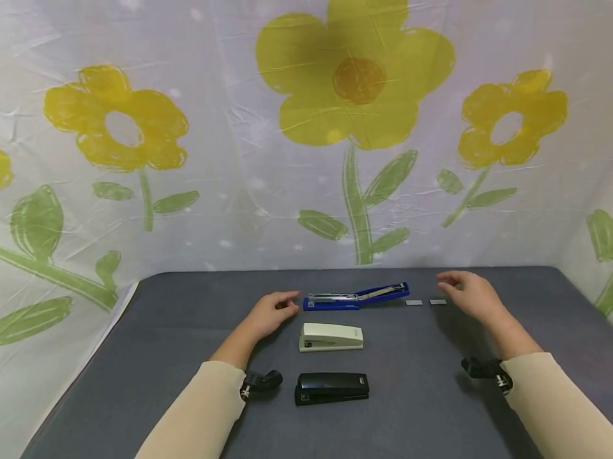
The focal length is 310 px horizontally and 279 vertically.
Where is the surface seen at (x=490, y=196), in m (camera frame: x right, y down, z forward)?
(0.373, -0.074, 0.600)

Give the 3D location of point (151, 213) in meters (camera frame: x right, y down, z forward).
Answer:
(-0.300, -0.035, 0.617)

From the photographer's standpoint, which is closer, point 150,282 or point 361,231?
point 361,231

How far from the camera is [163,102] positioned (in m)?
0.461

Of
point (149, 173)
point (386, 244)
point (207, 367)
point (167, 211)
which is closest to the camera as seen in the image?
point (207, 367)

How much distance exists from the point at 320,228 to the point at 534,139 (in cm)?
43.0

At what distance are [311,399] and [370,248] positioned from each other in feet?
1.186

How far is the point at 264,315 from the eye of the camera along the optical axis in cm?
55.5

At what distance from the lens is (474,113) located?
1.585 ft

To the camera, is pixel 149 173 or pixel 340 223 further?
pixel 340 223

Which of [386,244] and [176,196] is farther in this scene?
[386,244]

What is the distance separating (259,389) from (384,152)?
0.471 metres

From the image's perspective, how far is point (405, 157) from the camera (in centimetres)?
53.9

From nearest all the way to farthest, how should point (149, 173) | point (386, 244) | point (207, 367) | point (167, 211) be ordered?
point (207, 367)
point (149, 173)
point (167, 211)
point (386, 244)

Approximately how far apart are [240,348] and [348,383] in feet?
0.598

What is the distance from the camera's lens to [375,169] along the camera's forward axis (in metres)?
0.546

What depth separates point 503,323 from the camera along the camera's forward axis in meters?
0.448

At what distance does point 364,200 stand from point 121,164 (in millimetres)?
429

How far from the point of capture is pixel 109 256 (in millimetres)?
624

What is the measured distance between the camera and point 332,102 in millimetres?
456

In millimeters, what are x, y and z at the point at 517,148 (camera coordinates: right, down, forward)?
(378, -160, 527)

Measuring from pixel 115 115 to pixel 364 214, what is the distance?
45.2 centimetres

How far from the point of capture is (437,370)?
527 mm
